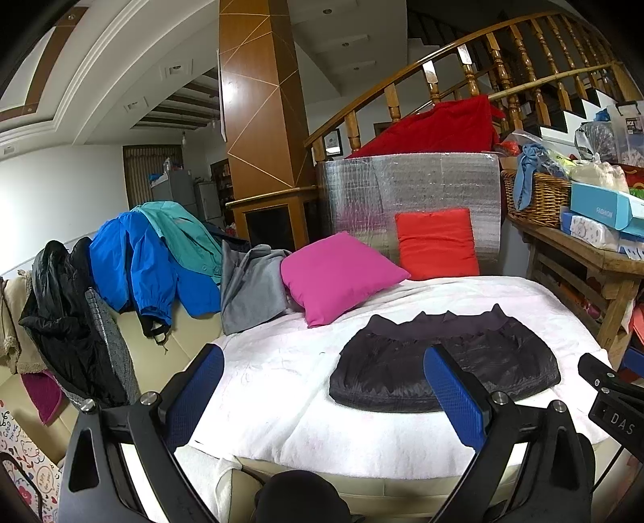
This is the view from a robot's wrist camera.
- What's the length of the vector from point 312,81 to point 343,262? Use cm. Digits only.
= 387.4
- depth from camera for point 468,175
Use cm. Digits only.
= 104.6
- I want to know how far point 343,262 is from the camera. Use cm. Digits only.
= 88.9
- So which is further, point 271,464 or point 312,81?
= point 312,81
